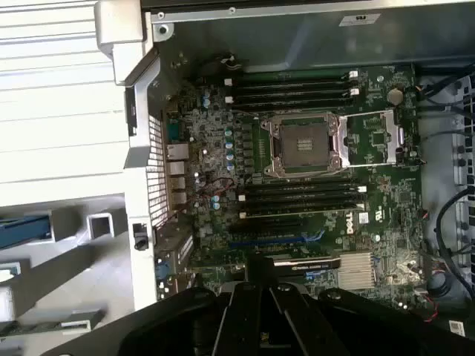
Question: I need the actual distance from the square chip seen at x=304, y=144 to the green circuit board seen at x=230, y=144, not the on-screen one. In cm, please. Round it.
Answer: Close to 9 centimetres.

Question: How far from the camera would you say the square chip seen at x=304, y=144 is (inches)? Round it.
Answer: About 14 inches.

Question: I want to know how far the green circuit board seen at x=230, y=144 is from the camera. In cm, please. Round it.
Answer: Approximately 35 centimetres.

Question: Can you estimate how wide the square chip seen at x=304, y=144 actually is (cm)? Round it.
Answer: roughly 6 centimetres

